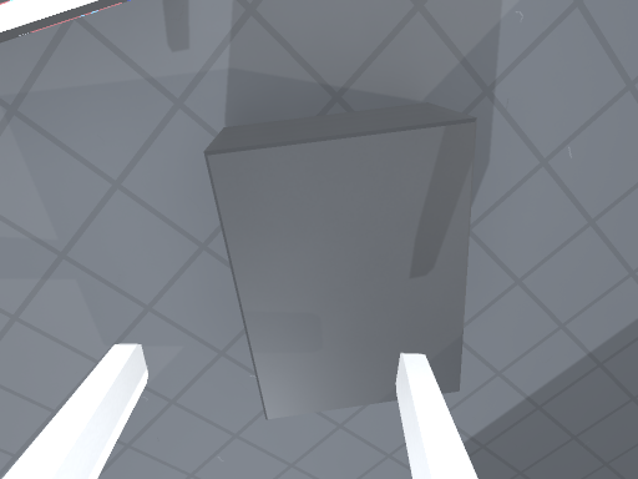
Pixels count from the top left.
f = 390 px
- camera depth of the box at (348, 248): 10 cm.
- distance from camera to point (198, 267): 14 cm.
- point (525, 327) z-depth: 16 cm.
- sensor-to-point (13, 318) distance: 14 cm.
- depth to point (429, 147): 9 cm.
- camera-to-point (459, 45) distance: 12 cm.
